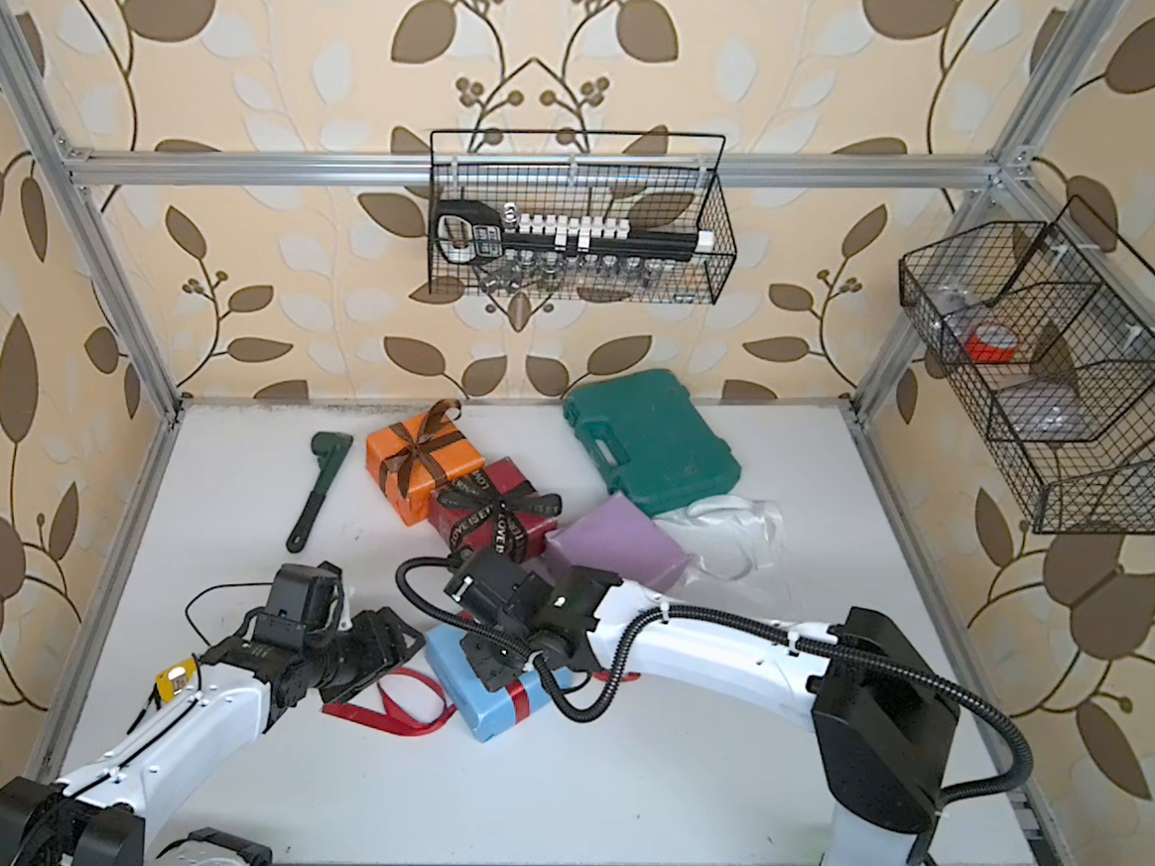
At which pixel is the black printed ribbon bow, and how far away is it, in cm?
(460, 494), 99.9 cm
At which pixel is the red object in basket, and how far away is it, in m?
(987, 343), 0.818 m
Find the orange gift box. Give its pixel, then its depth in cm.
(410, 455), 103.4 cm
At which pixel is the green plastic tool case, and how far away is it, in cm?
(644, 433), 112.8 cm
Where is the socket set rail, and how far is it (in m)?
(465, 231), 0.859 m
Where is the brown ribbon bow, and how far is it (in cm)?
(435, 433), 108.5 cm
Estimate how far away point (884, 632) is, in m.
0.49
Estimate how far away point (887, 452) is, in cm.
122.0
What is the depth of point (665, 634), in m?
0.56
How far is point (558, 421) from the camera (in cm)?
120.5
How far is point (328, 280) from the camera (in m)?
1.08
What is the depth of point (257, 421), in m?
1.22
